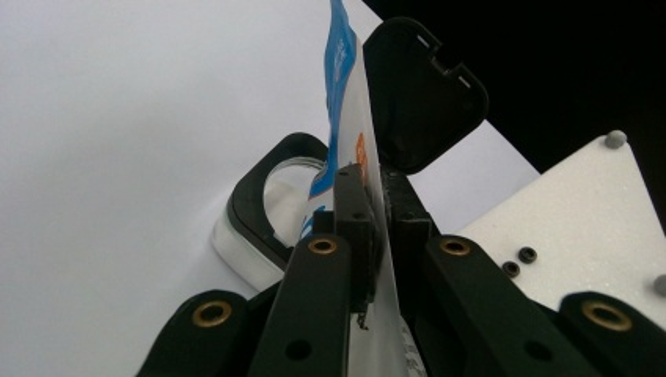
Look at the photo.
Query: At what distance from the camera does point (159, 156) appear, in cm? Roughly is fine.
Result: It's about 24 cm away.
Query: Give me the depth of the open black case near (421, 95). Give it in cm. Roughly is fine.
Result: I'd say 18 cm.
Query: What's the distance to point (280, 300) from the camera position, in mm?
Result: Depth: 60 mm.
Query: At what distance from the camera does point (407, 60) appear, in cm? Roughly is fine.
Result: Depth: 18 cm.
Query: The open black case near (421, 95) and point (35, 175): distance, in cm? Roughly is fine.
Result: They're about 23 cm apart.
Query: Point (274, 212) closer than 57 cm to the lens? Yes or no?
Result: Yes
